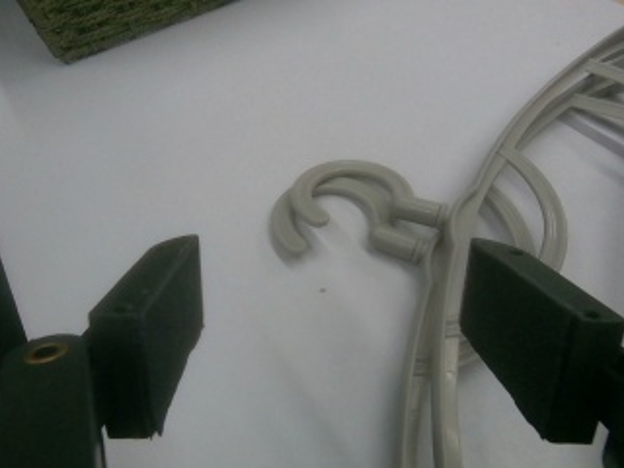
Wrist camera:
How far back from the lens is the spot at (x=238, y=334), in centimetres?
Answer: 19.6
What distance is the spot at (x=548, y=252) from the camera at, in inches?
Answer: 8.6
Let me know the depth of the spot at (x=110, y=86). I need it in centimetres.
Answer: 29.9
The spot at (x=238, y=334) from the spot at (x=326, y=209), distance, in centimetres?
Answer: 8.5
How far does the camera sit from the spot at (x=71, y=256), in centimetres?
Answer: 21.8
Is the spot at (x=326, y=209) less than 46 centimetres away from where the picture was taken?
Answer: yes
